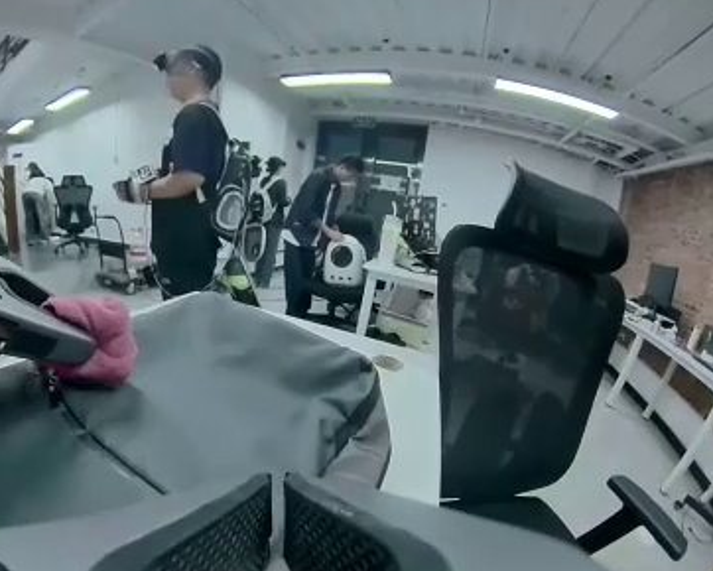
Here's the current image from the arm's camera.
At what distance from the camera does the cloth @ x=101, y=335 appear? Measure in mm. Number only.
177
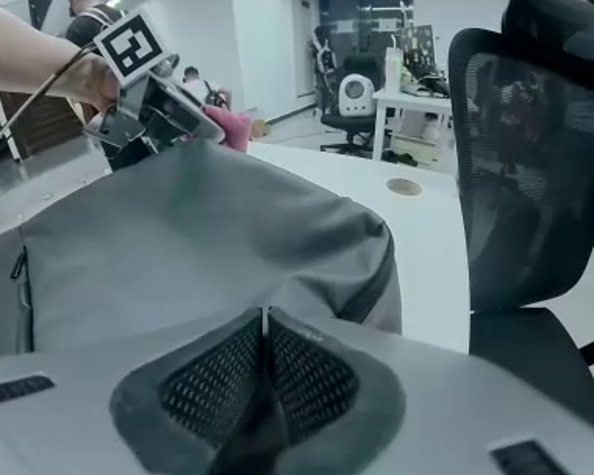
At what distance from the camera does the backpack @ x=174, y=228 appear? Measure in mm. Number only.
180
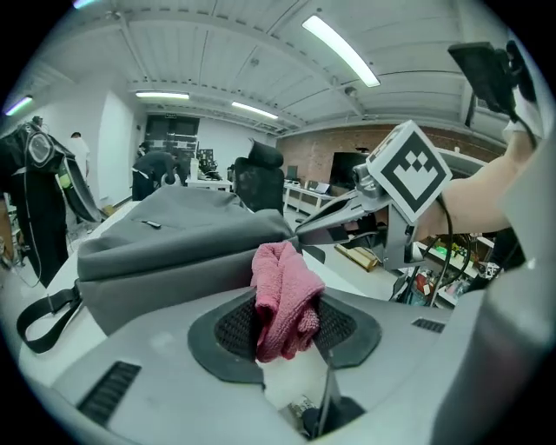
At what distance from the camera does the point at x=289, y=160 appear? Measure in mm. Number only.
4430
